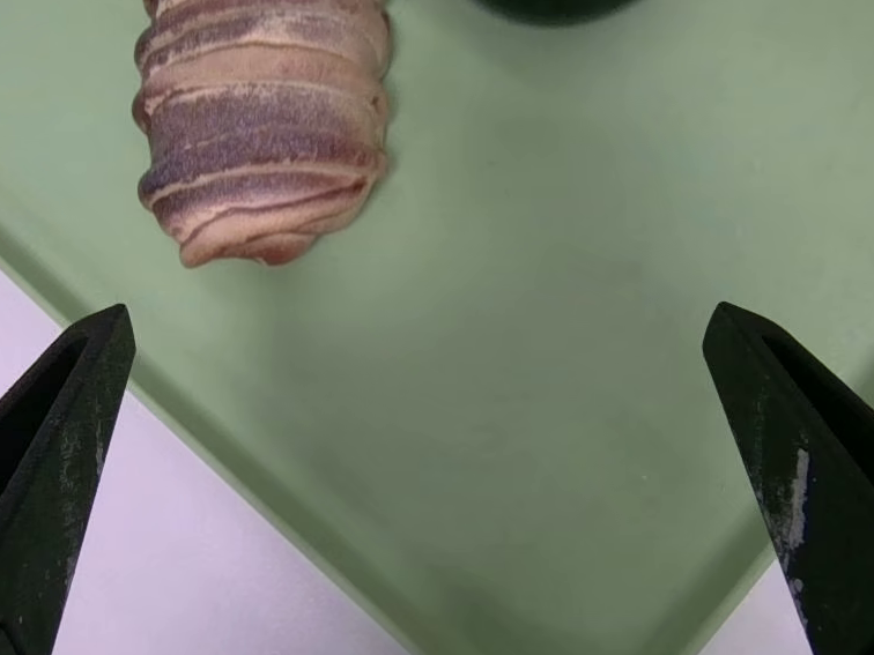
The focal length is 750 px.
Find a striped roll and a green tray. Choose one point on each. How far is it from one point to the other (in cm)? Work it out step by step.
Striped roll: pixel (264, 102), depth ≈ 18.1 cm
Green tray: pixel (589, 401), depth ≈ 19.2 cm
Offset across the image ≈ 11.0 cm
Depth offset = 19.2 − 18.1 = 1.1 cm
Total distance = √(offset across the image² + depth offset²) = √(11.0² + 1.1²) = 11.1 cm
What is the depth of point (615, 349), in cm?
19.3
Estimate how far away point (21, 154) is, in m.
0.24
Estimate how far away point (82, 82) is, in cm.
24.5
